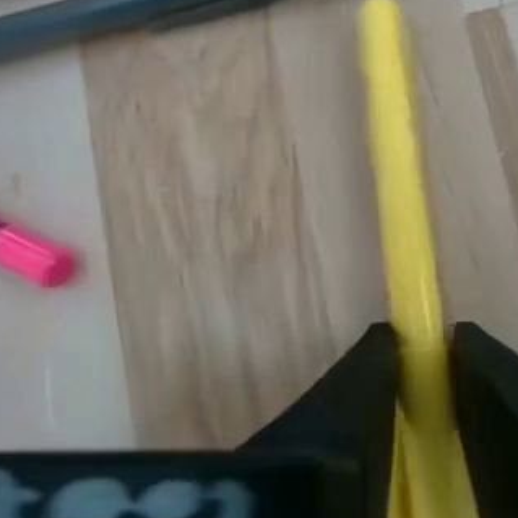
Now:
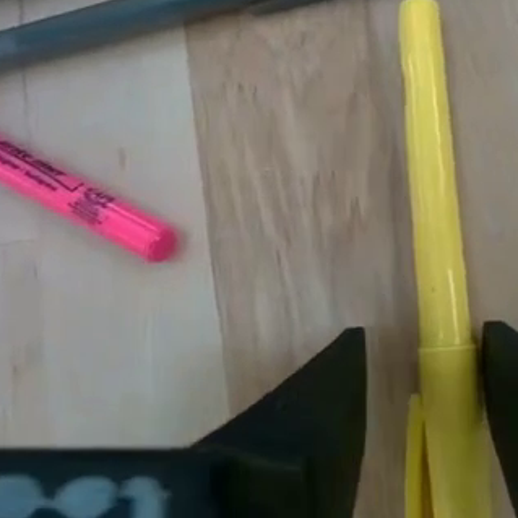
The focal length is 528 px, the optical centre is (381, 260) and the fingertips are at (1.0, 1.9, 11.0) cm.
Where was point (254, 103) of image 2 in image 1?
[153, 123]
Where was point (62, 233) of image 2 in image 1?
out of view
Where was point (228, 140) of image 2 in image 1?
[126, 161]
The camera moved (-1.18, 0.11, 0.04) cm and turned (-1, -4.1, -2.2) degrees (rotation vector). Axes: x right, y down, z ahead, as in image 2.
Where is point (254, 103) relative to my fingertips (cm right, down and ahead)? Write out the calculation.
Same point in image 1: (153, 123)
Lens distortion: small
Corrected for the turn = (153, 123) rotated by (1, 4.1, 2.2) degrees = (201, 109)
Disparity in x = 201 − 254 = -53 px
Pixels from centre = 201 − 381 = -180 px
Depth = (focal length × move right − pixels from centre × move ahead) / disparity = (528 × (-1.18) − (-180) × 0.04) / (-53) = (-623.04 − (-7.2)) / (-53) = -615.84 / (-53) = 11.6 cm
Right of the camera = (x − centre x) × depth / focal length = (254 − 381) × 11.6 / 528 = -2.8 cm
Down from the camera = (y − centre y) × depth / focal length = (103 − 260) × 11.6 / 528 = -3.4 cm
Offset = (right, down, depth) − fingertips = (-2.8, -3.4, 11.6) − (1.0, 1.9, 11.0) = (-3.8, -5.3, 0.6) cm
If I closed now, would that point be between the fingertips? no
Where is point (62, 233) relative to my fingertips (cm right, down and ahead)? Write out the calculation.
Same point in image 1: out of view, so can't triangulate
Depth by eye ≈ 11.6 cm
Right of the camera = (x − centre x) × depth / focal length = (62 − 381) × 11.6 / 528 = -7.0 cm
Down from the camera = (y − centre y) × depth / focal length = (233 − 260) × 11.6 / 528 = -0.6 cm
Offset = (right, down, depth) − fingertips = (-7.0, -0.6, 11.6) − (1.0, 1.9, 11.0) = (-8.0, -2.5, 0.6) cm
If I closed now, would that point be between the fingertips? no
